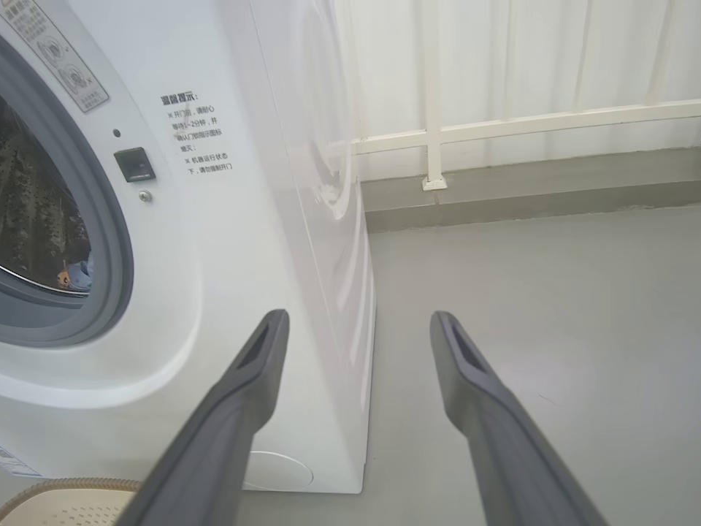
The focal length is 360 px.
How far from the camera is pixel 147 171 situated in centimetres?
23.9

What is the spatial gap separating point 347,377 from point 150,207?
0.268m

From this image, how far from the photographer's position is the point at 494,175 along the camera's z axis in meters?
1.051

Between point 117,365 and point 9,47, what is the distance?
29.0 cm

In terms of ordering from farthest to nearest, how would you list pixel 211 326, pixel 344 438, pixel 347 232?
pixel 347 232 > pixel 344 438 > pixel 211 326

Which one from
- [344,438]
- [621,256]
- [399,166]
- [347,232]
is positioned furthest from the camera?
[399,166]

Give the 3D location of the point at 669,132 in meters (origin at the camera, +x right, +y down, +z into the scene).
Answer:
(0.901, -0.369, 0.983)

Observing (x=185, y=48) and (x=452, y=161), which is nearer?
(x=185, y=48)

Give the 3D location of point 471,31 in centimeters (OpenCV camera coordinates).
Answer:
(28.8, -55.2, 84.3)

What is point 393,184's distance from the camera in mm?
1093

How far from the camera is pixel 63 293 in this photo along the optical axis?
414 mm

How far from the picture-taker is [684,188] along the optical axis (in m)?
0.875

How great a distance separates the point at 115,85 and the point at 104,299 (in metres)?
0.190

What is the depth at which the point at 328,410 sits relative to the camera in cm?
34.3

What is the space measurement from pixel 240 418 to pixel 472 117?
3.412ft

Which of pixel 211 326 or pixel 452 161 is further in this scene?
pixel 452 161

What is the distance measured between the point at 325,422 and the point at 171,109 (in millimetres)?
298

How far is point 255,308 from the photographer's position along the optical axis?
0.277m

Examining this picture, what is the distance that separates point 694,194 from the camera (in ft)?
2.883

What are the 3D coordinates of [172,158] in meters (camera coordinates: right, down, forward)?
(-0.107, -0.063, 0.215)

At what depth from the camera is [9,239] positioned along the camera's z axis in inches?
18.63

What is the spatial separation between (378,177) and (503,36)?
18.41 inches

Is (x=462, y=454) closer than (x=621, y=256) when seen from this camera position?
Yes
